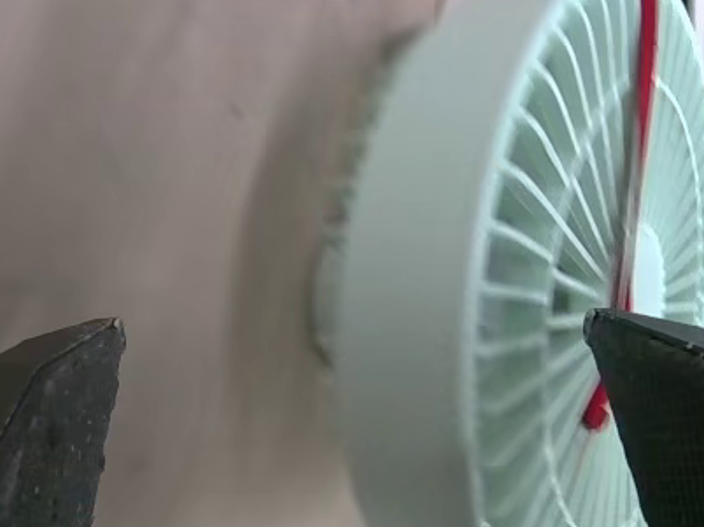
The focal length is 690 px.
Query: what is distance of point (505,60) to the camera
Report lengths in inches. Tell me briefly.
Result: Maybe 3.8 inches.
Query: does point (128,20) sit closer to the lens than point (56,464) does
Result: No.
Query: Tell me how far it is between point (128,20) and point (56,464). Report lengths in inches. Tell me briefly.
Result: It's about 2.9 inches.
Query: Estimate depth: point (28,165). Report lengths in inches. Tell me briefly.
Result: Point (28,165) sits about 3.7 inches away.
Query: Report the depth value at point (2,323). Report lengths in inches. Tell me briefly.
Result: Looks like 3.5 inches.
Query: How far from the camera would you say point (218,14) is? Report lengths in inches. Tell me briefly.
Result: The depth is 5.2 inches.
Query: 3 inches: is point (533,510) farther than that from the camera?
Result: Yes.
